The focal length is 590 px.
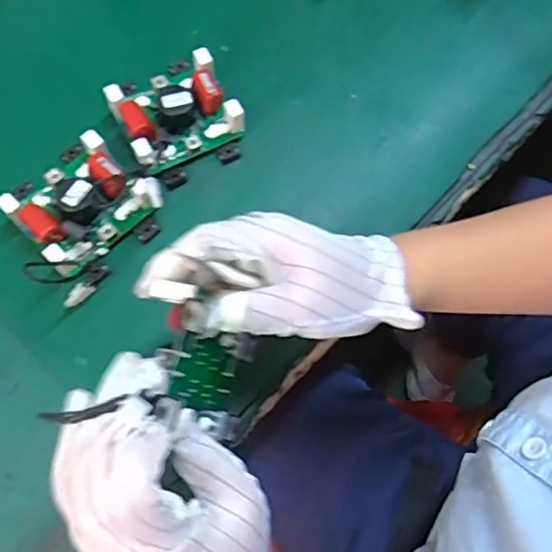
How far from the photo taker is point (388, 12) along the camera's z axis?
1.695ft

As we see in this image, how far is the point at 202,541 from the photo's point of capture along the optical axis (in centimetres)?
26.8

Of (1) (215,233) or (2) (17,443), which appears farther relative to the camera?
(2) (17,443)

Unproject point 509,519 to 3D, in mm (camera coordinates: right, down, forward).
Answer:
(118, 123, 304)

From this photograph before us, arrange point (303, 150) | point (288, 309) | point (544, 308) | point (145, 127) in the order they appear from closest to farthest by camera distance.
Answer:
point (288, 309) < point (544, 308) < point (145, 127) < point (303, 150)

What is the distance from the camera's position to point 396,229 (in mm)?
464

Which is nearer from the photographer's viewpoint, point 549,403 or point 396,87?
point 549,403

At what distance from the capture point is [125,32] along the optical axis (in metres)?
0.512

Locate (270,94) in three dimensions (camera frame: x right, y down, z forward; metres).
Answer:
(-0.005, -0.154, 0.498)

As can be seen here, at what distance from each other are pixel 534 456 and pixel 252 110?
329 mm

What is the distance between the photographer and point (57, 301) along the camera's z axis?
16.52 inches

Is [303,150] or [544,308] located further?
[303,150]

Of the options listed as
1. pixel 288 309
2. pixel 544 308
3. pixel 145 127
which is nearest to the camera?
pixel 288 309

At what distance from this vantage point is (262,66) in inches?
19.73

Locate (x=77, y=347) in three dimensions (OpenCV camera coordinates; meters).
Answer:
(-0.138, 0.049, 0.411)

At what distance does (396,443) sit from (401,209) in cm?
20.2

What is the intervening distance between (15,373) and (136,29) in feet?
1.019

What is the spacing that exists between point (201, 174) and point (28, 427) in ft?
0.717

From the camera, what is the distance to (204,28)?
0.505 m

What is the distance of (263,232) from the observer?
1.019ft

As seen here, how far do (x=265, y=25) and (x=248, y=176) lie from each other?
0.496 feet

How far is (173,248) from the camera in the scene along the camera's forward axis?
0.320 meters

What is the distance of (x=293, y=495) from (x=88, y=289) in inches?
9.59
